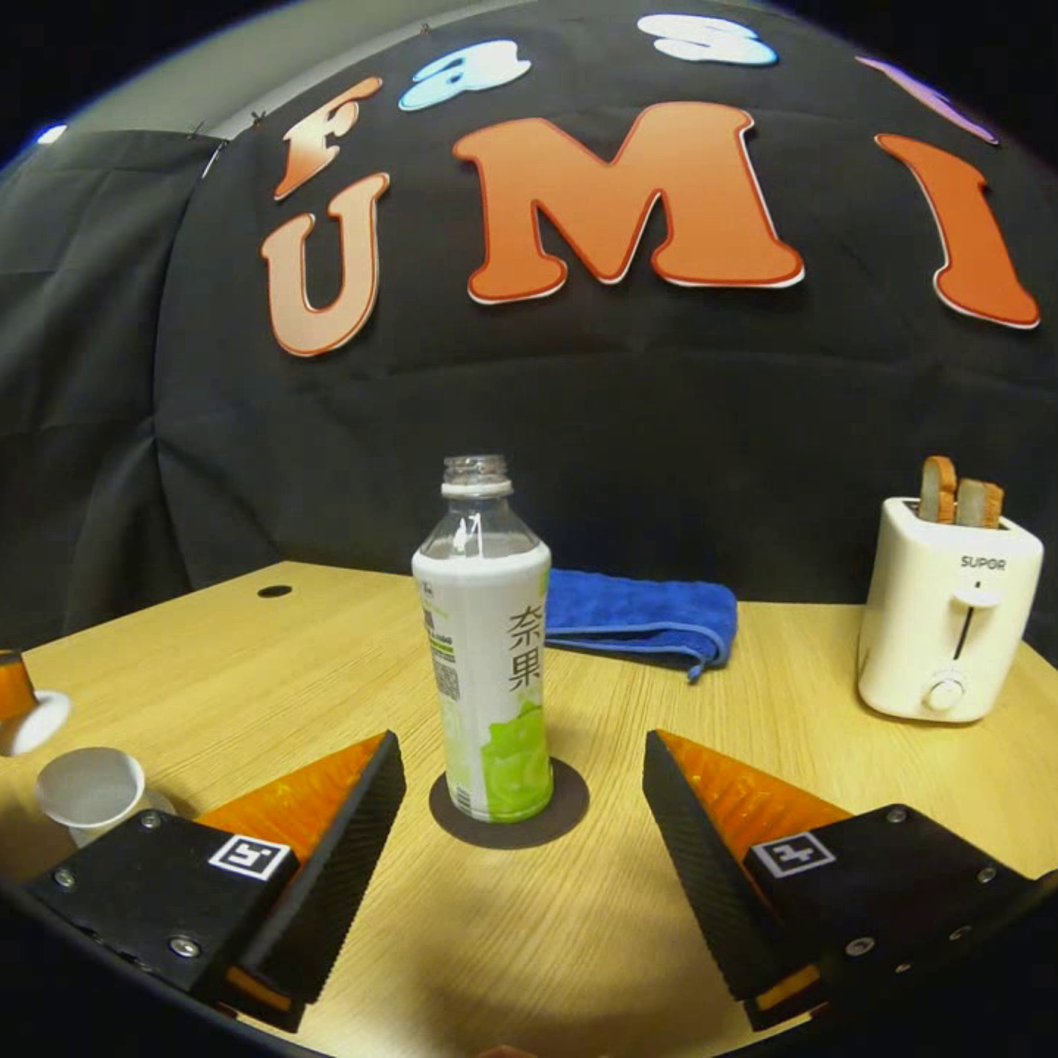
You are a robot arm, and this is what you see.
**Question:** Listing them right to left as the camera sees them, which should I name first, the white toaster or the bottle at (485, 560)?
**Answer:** The white toaster.

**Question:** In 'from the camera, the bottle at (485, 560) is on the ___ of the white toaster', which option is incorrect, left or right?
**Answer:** Right.

